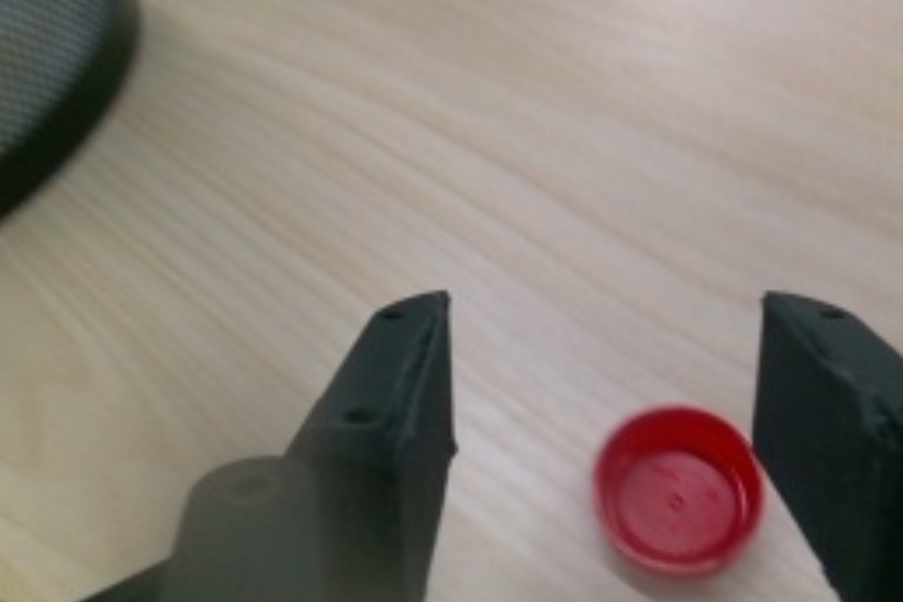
Give your best guess for how wide the red cap is. Answer in mm. Just the number.
32
Give me the depth of the red cap. Answer in mm. Just the number.
152
